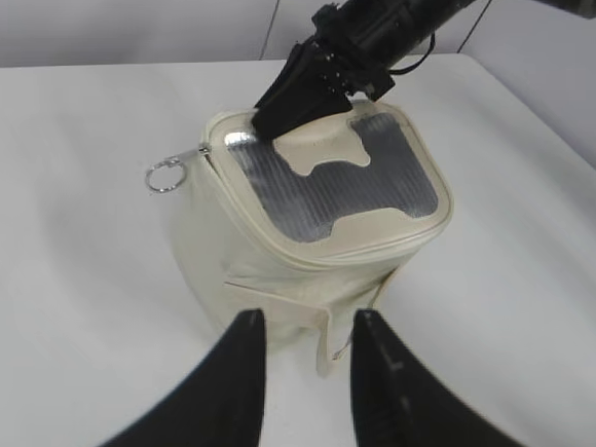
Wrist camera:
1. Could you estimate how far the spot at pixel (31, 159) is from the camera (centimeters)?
38.8 cm
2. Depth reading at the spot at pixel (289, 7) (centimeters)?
62.0 cm
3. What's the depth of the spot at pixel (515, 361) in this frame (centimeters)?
41.1 cm
